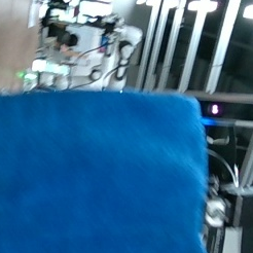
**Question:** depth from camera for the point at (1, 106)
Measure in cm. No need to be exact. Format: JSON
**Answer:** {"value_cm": 17}

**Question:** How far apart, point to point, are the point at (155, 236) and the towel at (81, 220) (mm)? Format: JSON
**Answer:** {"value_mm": 33}

